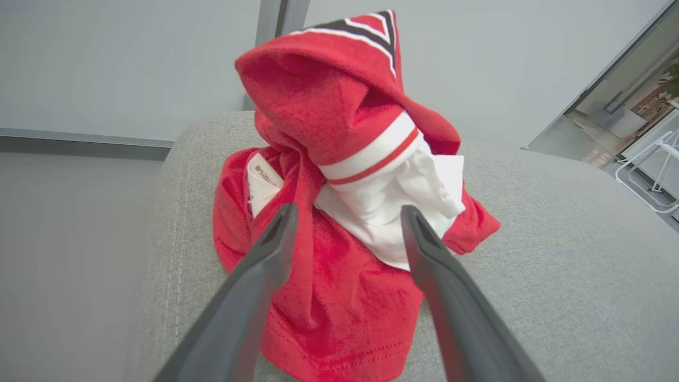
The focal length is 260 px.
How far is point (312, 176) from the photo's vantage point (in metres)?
0.117

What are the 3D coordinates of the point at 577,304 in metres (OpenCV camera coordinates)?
(0.211, 0.102, 0.221)

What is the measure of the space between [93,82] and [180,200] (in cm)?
41.8

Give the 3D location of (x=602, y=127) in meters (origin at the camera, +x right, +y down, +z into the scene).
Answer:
(3.549, -0.840, 3.350)

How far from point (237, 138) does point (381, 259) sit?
18.1cm

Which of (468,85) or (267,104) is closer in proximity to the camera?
(267,104)

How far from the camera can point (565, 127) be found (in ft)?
10.140

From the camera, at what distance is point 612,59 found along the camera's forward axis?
71.0 centimetres

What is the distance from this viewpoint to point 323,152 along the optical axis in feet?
0.338

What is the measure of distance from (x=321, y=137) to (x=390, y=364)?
0.112 m

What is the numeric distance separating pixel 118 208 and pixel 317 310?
20.57 inches

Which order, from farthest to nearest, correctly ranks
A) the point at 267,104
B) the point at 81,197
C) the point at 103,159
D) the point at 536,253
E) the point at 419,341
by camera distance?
the point at 103,159 > the point at 81,197 > the point at 536,253 > the point at 419,341 > the point at 267,104

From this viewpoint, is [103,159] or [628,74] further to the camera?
[628,74]

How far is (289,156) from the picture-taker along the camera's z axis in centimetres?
12.9

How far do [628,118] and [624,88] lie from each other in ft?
1.278

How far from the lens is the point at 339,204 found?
0.420ft

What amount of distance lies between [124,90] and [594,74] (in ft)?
3.904

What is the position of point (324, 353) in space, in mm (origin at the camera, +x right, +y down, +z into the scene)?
(-7, 76, 119)

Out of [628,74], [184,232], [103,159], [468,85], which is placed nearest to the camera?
[184,232]

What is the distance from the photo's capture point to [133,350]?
5.76 inches

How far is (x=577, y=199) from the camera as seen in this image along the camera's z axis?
0.419m

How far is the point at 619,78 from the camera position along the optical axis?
2.990 metres

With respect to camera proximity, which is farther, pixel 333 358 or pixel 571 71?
pixel 571 71
